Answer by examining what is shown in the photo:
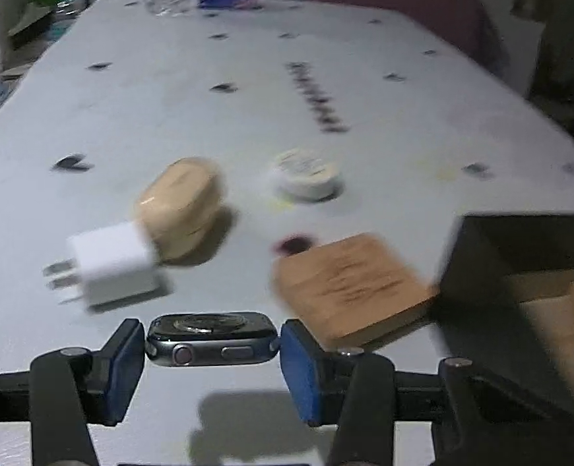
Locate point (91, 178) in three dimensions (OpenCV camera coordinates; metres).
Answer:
(-0.147, -0.041, 0.349)

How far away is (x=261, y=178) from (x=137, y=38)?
42.8 cm

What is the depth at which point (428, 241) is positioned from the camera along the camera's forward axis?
1.113 feet

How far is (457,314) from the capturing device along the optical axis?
0.798 ft

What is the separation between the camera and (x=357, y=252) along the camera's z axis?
285mm

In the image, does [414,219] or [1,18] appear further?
[1,18]

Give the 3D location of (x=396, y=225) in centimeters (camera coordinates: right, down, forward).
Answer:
(8.0, -0.5, 35.0)

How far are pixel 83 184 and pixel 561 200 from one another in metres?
0.42

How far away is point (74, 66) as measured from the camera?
54.6 centimetres

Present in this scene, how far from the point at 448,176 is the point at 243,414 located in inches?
11.82

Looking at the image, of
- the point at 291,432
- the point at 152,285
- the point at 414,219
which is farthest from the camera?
the point at 414,219

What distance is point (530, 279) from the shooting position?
11.09 inches

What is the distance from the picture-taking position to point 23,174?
34.0 centimetres

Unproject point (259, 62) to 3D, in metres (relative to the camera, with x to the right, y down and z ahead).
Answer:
(-0.032, -0.221, 0.613)

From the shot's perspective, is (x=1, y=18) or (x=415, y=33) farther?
(x=1, y=18)

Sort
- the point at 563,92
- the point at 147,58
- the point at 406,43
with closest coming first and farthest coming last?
the point at 147,58
the point at 406,43
the point at 563,92

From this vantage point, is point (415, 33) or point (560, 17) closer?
point (415, 33)

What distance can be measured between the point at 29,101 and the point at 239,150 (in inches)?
9.49

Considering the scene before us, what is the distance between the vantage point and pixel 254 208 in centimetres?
34.4

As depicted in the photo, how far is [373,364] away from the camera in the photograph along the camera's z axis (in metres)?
0.10

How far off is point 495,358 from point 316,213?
175 millimetres

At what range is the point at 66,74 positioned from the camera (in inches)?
20.54

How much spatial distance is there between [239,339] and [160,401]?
96mm
